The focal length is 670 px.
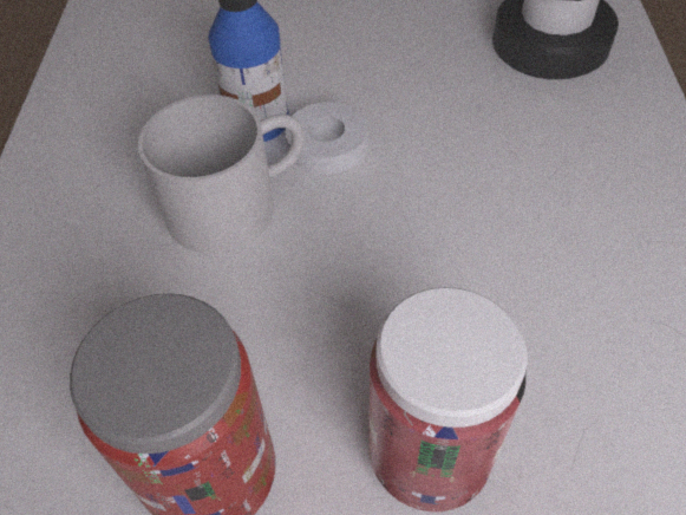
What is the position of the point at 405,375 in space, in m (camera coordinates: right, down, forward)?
(0.028, 0.053, 0.307)

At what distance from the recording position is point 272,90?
562mm

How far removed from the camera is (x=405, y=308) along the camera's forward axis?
0.328 meters

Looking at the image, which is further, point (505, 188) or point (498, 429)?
point (505, 188)

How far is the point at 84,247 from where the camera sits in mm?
530

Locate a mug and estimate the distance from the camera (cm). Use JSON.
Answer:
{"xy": [209, 149], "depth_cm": 55.2}

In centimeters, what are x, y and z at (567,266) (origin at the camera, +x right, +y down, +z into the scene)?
(16.6, 0.7, 50.7)

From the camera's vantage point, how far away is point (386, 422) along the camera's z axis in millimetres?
329

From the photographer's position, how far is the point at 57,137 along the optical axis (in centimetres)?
61.1

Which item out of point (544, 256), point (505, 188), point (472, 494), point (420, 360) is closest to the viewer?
point (420, 360)

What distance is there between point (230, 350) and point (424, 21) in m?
0.503

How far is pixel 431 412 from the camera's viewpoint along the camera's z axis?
0.976 feet

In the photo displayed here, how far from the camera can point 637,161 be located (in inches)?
22.44

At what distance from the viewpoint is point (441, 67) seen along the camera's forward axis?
65.3cm

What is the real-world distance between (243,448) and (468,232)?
27.1cm

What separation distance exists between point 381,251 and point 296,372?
0.397 feet

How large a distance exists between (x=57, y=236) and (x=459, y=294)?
357mm

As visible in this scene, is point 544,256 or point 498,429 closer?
point 498,429

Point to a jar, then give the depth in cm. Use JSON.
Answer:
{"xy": [443, 396], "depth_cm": 30.0}
